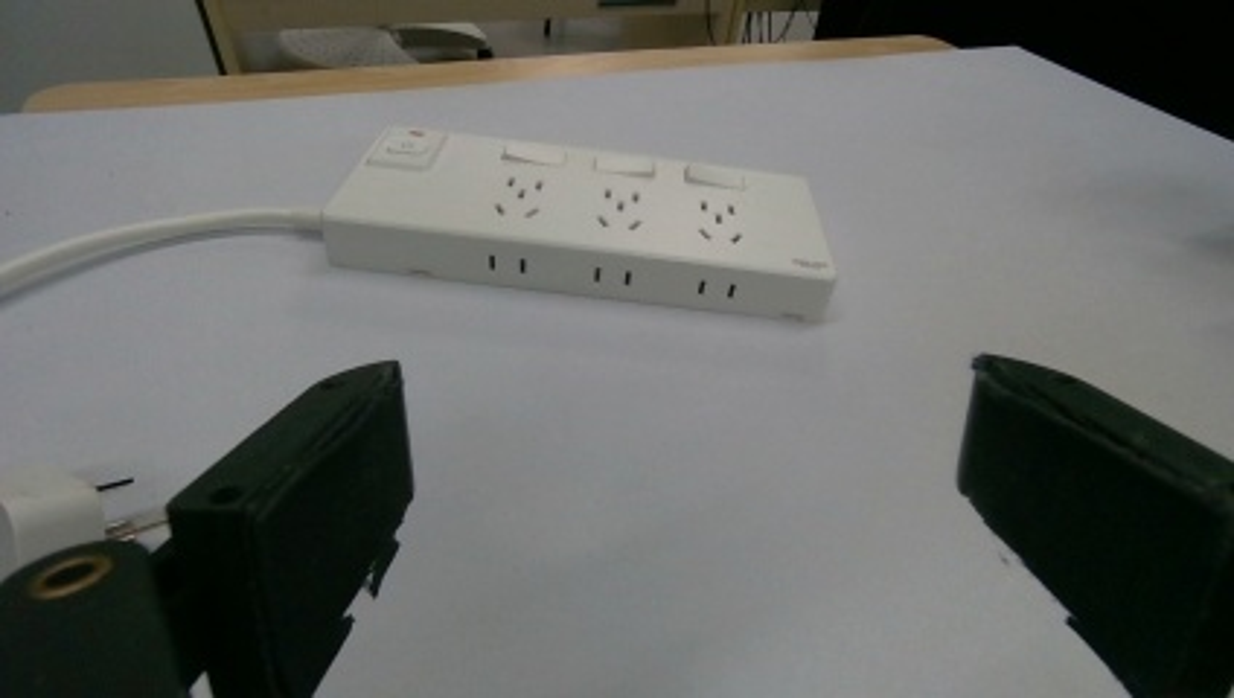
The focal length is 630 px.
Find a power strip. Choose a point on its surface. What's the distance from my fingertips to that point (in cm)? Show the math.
Where the fingertips would meet: pixel (671, 391), depth ≈ 11.4 cm
Power strip: pixel (461, 207), depth ≈ 26.8 cm
Forward = object depth - fingertip depth = 26.8 - 11.4 = 15.4 cm
Right of the fingertips ≈ -7.6 cm
Down from the fingertips ≈ -6.8 cm
Straight-line distance = √(forward² + right² + down²) = √(15.4² + (-7.6)² + (-6.8)²) = 18.5 cm
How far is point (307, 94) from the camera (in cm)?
43.1
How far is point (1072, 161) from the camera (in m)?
0.434
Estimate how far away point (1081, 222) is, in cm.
37.1
